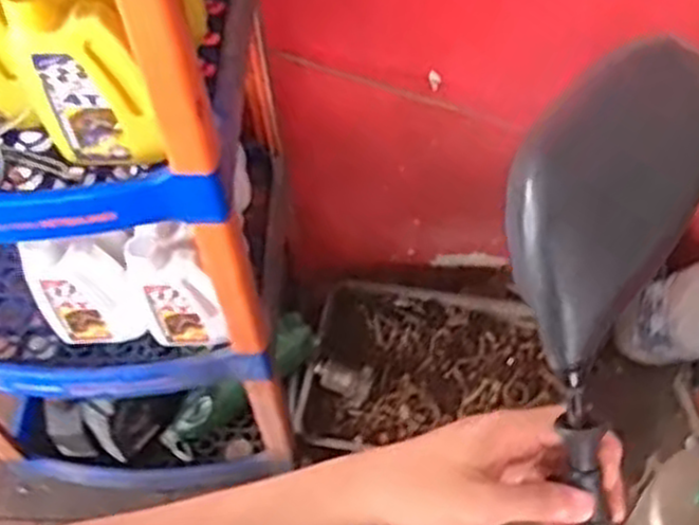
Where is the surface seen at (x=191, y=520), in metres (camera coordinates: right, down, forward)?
(-0.080, 0.133, 0.421)

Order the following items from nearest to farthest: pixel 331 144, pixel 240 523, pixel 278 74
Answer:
pixel 240 523 < pixel 278 74 < pixel 331 144

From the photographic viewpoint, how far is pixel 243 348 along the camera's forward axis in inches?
44.69

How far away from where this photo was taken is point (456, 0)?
1.183 meters

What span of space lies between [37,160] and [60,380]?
0.350 m

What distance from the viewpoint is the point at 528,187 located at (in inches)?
14.93

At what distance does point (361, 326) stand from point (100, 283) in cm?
50.8

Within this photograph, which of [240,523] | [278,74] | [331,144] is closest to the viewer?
[240,523]

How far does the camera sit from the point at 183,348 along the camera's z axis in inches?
47.08

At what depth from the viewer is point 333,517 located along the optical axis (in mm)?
413

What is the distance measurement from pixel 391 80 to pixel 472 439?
928mm

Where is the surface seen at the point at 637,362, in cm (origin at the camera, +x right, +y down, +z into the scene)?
(52.8, 18.4, 146.7)

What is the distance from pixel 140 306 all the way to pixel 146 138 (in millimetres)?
376

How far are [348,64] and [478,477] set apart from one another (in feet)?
3.048

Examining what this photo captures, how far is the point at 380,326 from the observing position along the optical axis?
1.511 meters

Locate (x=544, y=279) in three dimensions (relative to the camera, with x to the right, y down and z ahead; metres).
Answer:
(0.092, 0.009, 0.384)

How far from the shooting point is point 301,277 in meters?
1.573

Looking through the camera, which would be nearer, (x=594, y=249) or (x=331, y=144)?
(x=594, y=249)

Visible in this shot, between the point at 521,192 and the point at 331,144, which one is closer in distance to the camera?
the point at 521,192

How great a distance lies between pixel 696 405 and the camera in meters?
1.398

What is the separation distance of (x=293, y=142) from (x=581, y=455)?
3.310 ft

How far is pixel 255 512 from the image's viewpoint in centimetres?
41.6
